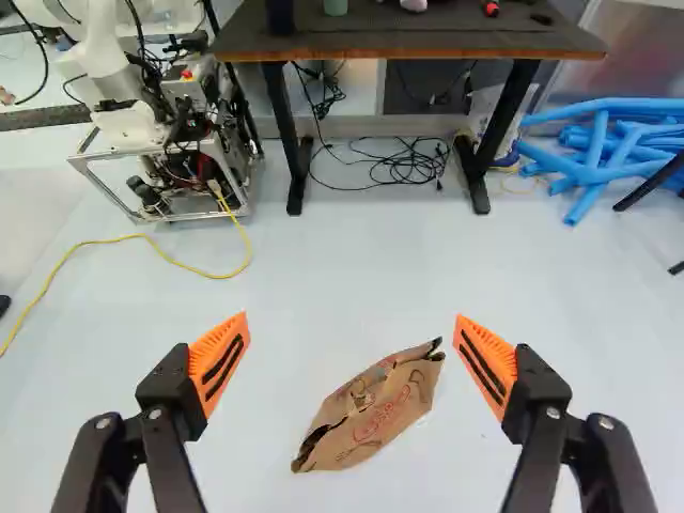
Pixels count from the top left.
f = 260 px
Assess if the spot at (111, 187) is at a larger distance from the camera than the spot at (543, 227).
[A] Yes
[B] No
[A] Yes

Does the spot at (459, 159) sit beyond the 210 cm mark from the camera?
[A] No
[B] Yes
[A] No

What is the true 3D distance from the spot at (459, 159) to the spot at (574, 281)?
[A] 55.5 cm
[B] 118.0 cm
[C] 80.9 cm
[C] 80.9 cm

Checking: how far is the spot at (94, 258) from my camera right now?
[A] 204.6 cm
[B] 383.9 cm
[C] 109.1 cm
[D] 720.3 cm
[C] 109.1 cm

